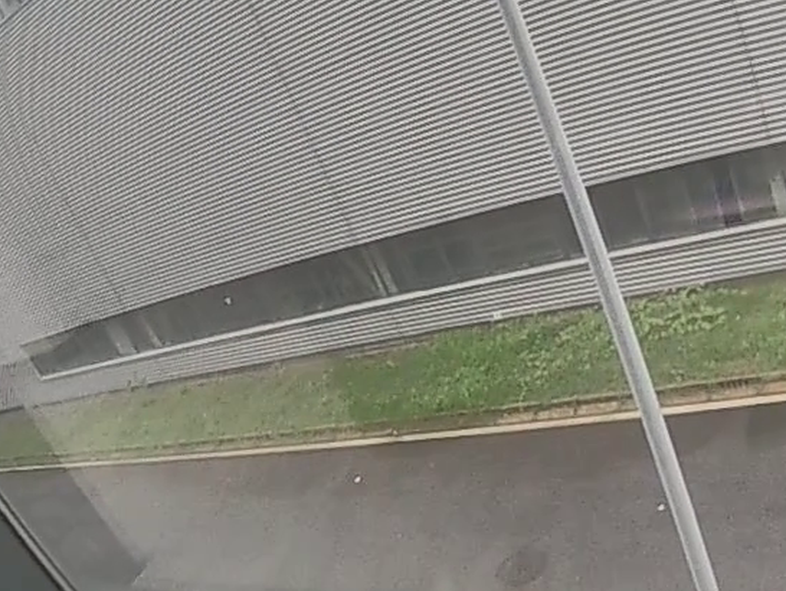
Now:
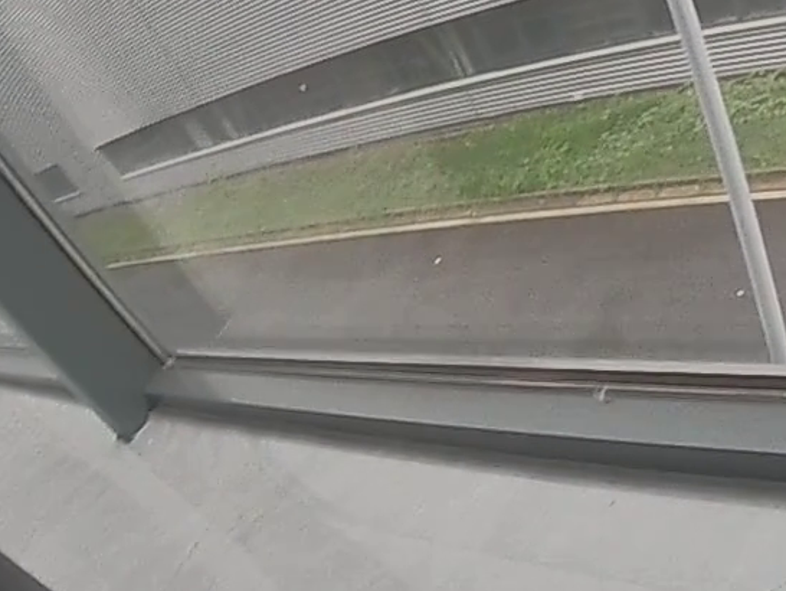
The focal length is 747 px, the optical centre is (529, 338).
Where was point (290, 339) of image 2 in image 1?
out of view
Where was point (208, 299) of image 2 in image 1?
[124, 542]
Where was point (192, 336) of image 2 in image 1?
[108, 584]
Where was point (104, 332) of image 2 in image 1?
[20, 575]
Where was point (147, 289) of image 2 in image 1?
[65, 537]
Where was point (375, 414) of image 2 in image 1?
out of view
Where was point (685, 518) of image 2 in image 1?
out of view
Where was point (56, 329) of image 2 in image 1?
out of view
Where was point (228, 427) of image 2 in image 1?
out of view
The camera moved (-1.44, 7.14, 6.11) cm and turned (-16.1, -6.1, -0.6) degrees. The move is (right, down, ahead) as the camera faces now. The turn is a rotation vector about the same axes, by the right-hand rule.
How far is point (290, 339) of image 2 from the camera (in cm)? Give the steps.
Same point in image 1: out of view, so can't triangulate
Depth ≈ 102.3 cm
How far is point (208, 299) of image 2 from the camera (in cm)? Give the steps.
Same point in image 1: (124, 542)
Lens distortion: too large to triangulate
Depth ≈ 103.2 cm
